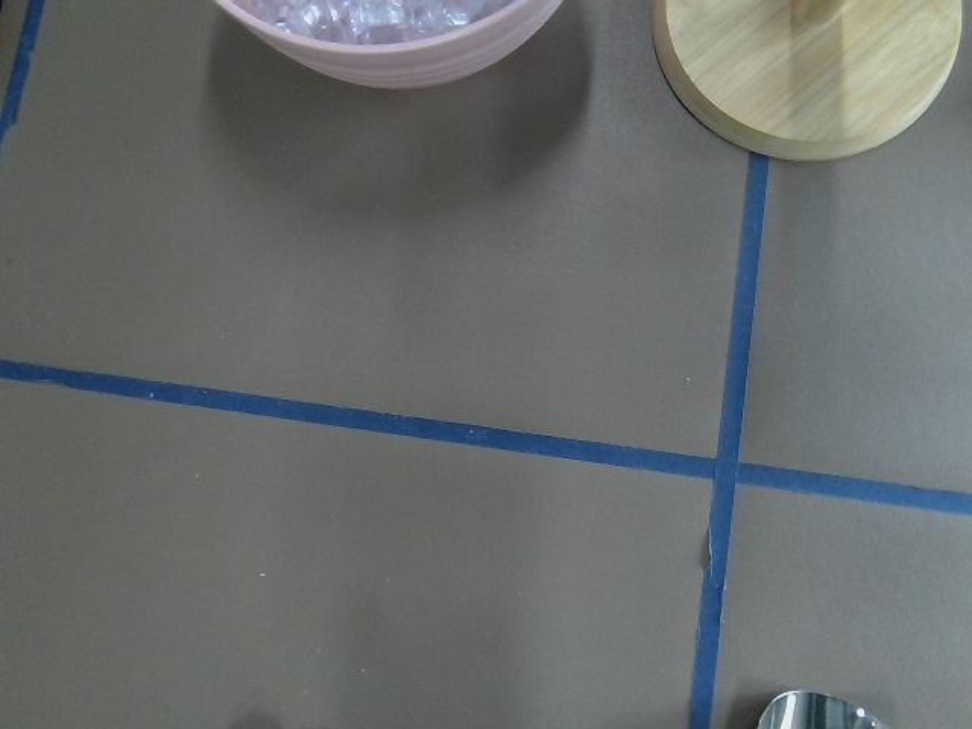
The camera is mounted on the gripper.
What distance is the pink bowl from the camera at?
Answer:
around 306 millimeters
